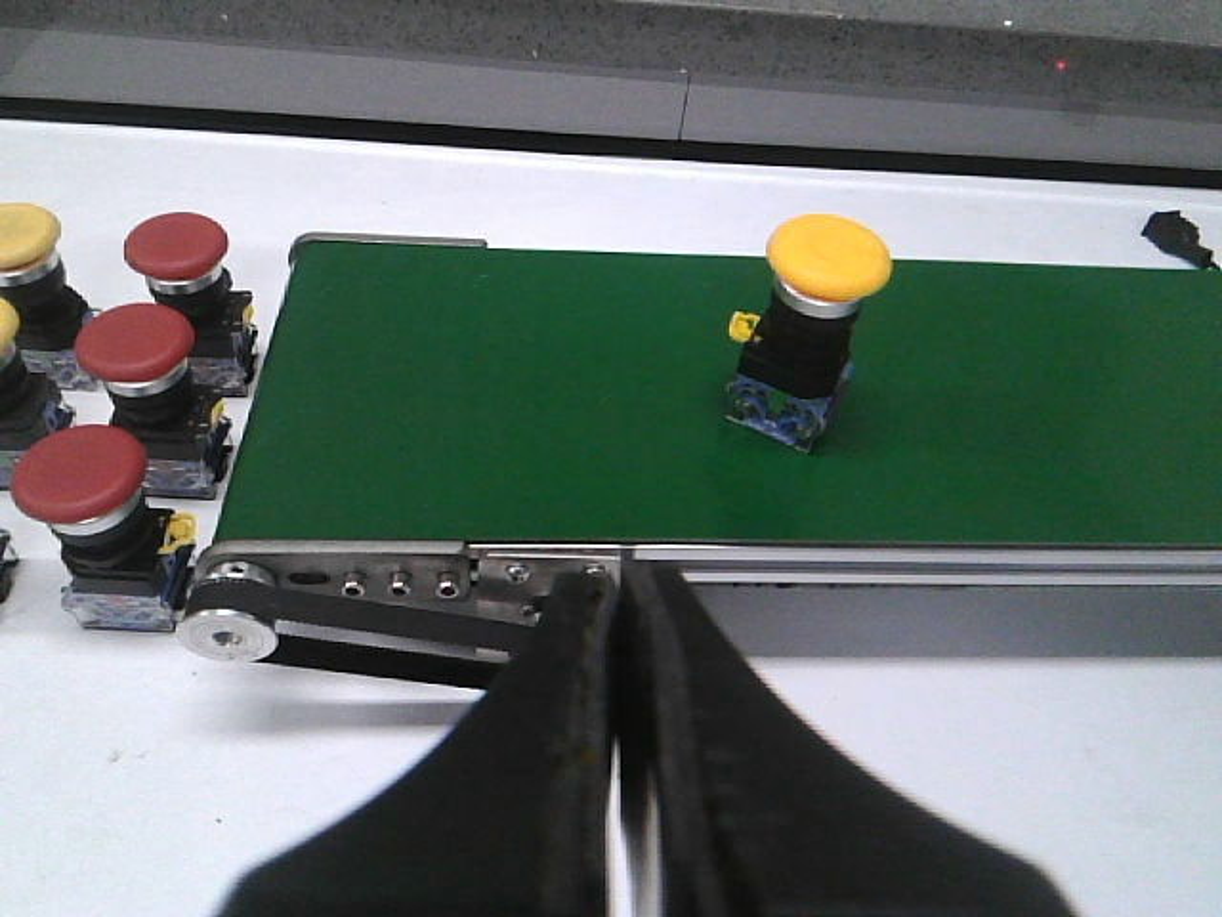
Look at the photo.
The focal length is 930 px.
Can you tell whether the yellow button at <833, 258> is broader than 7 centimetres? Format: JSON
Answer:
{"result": false}
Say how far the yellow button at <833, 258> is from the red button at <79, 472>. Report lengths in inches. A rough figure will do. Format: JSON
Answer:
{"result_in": 9}
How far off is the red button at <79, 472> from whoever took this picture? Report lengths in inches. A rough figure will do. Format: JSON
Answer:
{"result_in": 11}
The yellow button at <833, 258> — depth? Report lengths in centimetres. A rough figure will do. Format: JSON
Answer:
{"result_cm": 28}
